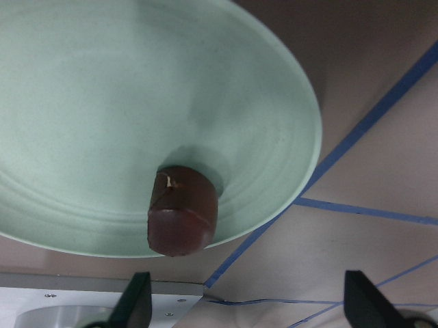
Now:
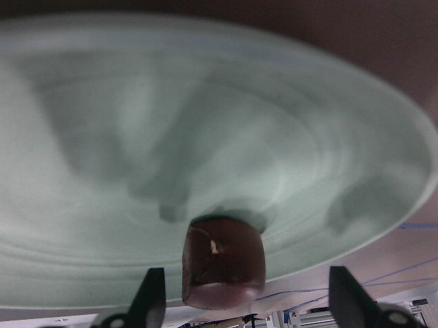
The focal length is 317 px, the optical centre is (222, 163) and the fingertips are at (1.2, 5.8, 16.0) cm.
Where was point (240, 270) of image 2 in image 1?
[190, 202]
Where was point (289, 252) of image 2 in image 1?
[244, 212]
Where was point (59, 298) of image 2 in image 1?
[47, 239]
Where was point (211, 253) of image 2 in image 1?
[166, 186]
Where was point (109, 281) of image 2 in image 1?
[91, 233]
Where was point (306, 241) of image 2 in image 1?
[256, 201]
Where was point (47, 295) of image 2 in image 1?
[37, 233]
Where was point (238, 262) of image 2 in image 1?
[188, 195]
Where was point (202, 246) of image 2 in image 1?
[162, 184]
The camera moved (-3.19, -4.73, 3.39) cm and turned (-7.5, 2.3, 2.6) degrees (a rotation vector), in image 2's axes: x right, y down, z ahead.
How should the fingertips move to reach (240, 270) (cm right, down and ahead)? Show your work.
In image 1: (190, 202)
Lens distortion: small
With the camera's turn undone = (190, 202) rotated by (7.5, -2.3, -2.6) degrees = (178, 162)
Parallax in y = 162 - 270 = -108 px
Pixels from centre = 162 - 163 = -1 px
Depth = (focal length * move down - pixels from centre * move ahead) / parallax = (317 * (-4.73) - (-1) * 3.39) / (-108) = (-1499.41 - (-3.39)) / (-108) = -1496.02 / (-108) = 13.9 cm
Right of the camera = (x - centre x) * depth / focal length = (240 - 222) * 13.9 / 317 = 0.8 cm
Down from the camera = (y - centre y) * depth / focal length = (270 - 163) * 13.9 / 317 = 4.7 cm
From the fingertips = (right, down, depth) - fingertips = (0.8, 4.7, 13.9) - (1.2, 5.8, 16.0) = (-0.4, -1.1, -2.1) cm
Is that point where the fingertips would close? maybe
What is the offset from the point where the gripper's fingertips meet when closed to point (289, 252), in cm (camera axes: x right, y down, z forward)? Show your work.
In image 1: (244, 212)
Lens distortion: small
With the camera's turn undone = (244, 212) rotated by (7.5, -2.3, -2.6) degrees = (232, 169)
Parallax in y = 169 - 252 = -83 px
Pixels from centre = 169 - 163 = 6 px
Depth = (focal length * move down - pixels from centre * move ahead) / parallax = (317 * (-4.73) - 6 * 3.39) / (-83) = (-1499.41 - 20.34) / (-83) = -1519.75 / (-83) = 18.3 cm
Right of the camera = (x - centre x) * depth / focal length = (289 - 222) * 18.3 / 317 = 3.9 cm
Down from the camera = (y - centre y) * depth / focal length = (252 - 163) * 18.3 / 317 = 5.1 cm
From the fingertips = (right, down, depth) - fingertips = (3.9, 5.1, 18.3) - (1.2, 5.8, 16.0) = (2.7, -0.7, 2.3) cm
Is that point where the fingertips would close? no
